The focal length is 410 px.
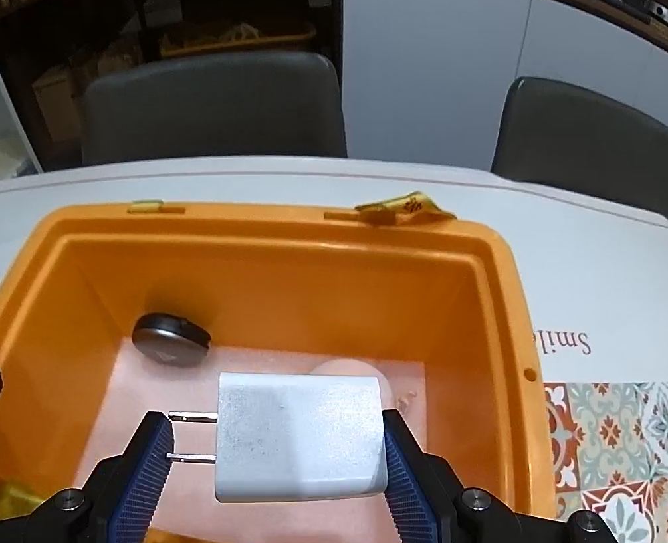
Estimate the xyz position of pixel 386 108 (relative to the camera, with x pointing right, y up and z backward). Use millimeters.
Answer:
(123, 358, -851)

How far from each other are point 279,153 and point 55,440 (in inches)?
17.82

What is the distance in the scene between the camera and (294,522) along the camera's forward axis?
0.780ft

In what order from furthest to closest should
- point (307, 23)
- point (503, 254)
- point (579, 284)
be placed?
point (307, 23) > point (579, 284) > point (503, 254)

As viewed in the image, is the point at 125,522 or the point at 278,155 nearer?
the point at 125,522

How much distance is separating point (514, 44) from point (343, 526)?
91.5 cm

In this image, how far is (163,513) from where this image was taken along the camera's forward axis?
232 mm

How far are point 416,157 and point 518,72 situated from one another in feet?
1.09

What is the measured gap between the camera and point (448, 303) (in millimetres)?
260

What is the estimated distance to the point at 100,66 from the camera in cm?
87.2

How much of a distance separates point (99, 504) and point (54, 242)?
22.4 cm

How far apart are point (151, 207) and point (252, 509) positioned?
0.692 ft

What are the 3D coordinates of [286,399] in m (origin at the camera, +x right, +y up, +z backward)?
(-0.012, -0.034, -0.104)

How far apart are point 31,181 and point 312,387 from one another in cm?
63.0

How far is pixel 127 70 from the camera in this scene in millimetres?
489

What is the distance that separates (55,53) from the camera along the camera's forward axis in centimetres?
88.4

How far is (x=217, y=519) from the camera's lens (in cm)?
23.5

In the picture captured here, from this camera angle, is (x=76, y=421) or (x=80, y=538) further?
(x=76, y=421)

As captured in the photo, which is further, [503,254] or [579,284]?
[579,284]

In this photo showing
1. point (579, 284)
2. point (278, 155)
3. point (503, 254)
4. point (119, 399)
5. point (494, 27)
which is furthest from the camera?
point (494, 27)

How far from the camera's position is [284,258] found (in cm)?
24.0

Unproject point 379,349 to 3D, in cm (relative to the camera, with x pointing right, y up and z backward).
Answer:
(3.6, -5.9, -30.8)

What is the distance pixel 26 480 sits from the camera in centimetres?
17.6
